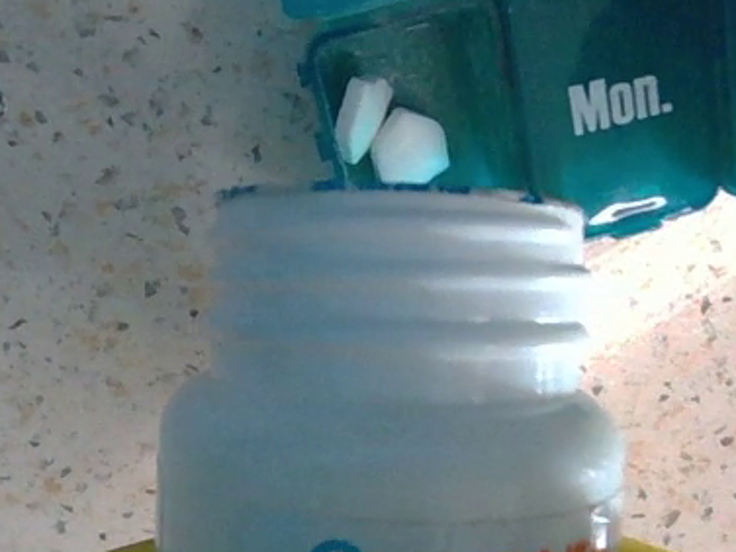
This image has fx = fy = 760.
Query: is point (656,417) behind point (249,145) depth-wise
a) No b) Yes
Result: b
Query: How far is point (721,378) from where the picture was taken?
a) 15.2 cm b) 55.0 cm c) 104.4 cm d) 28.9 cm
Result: a
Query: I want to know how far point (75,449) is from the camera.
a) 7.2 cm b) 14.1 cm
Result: b
